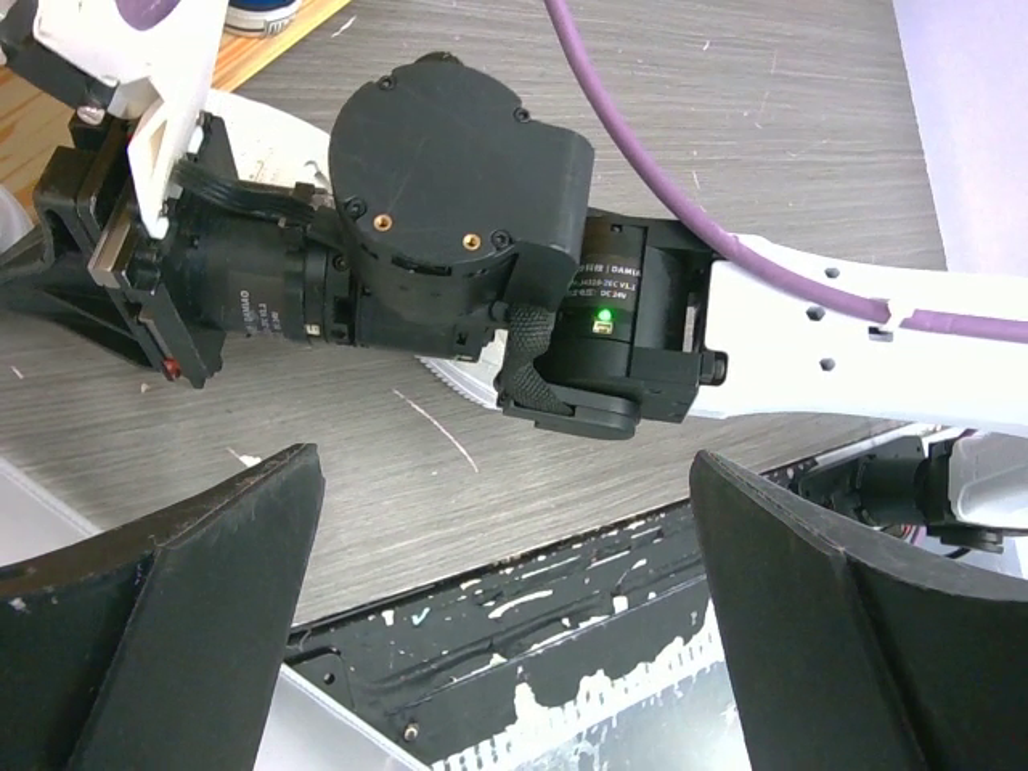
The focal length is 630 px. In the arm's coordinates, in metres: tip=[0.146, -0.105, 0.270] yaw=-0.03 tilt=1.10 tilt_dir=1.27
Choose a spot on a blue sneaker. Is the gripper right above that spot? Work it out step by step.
Blue sneaker: at (259, 24)
Where the gripper would land: (309, 471)
Error right in the picture ≈ -0.050 m
Error up in the picture ≈ 0.256 m
Picture right, in the arm's axes = (cos(yaw), sin(yaw)) = (cos(-0.03), sin(-0.03)) = (1.000, -0.030)
Picture up, in the arm's axes = (-sin(yaw), cos(yaw)) = (0.030, 1.000)
Move = error right * picture right + error up * picture up = -0.050 * (1.000, -0.030) + 0.256 * (0.030, 1.000) = (-0.042, 0.258) m
Target = tip + move = (0.146, -0.105) + (-0.042, 0.258) = (0.104, 0.153) m
Distance to move = sqrt((-0.042)^2 + 0.258^2) = 0.261 m
Lined up (within 0.02 m)? 0.261 >= 0.02, so no
